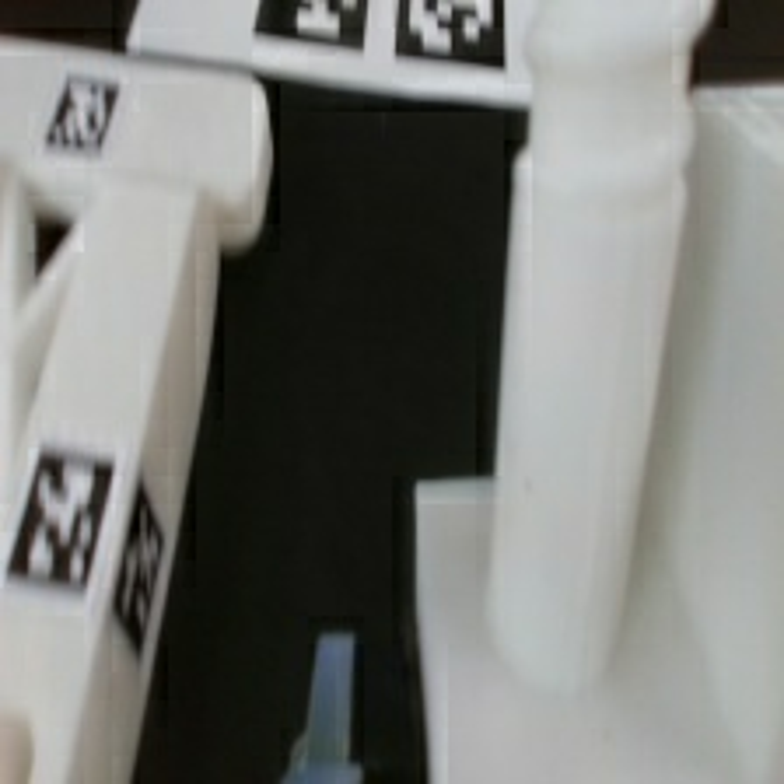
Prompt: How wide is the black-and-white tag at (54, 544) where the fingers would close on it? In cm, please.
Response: 1.9 cm

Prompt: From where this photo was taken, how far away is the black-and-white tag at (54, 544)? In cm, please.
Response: 13.1 cm

